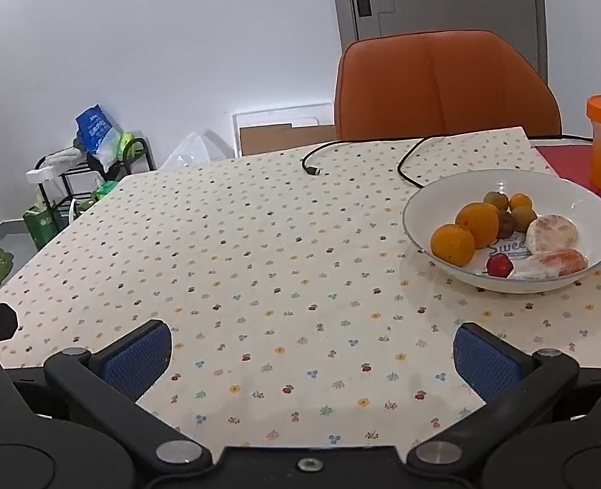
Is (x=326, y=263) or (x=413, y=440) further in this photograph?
(x=326, y=263)

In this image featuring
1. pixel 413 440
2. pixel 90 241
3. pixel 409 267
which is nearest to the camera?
pixel 413 440

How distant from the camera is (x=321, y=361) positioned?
12.44 inches

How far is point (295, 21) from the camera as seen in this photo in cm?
170.0

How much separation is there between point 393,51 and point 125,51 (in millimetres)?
1562

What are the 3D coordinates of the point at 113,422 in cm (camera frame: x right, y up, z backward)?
(-3.1, -2.9, -6.4)

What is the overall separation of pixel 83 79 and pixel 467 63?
6.221ft

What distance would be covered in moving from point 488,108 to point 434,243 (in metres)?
0.578

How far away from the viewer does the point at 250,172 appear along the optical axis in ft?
2.209

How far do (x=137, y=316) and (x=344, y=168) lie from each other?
361mm

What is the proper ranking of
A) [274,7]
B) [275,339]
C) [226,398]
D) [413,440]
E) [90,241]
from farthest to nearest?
[274,7], [90,241], [275,339], [226,398], [413,440]

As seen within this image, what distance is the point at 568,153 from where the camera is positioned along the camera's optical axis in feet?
1.852

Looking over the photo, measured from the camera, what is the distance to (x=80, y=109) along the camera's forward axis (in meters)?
2.027

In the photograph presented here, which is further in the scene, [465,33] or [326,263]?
[465,33]

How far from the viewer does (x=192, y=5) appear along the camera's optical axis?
170.5cm

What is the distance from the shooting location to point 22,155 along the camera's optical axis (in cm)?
221.9

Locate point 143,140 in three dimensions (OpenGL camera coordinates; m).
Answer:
(-0.776, 0.502, -2.050)

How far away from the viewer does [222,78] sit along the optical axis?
1.867m

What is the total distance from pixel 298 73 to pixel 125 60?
0.844 meters

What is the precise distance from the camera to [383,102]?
766 millimetres

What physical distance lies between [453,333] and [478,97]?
0.656 metres

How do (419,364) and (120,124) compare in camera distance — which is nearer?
(419,364)

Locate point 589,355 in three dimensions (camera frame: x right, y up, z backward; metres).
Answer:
(0.206, -0.083, -0.262)
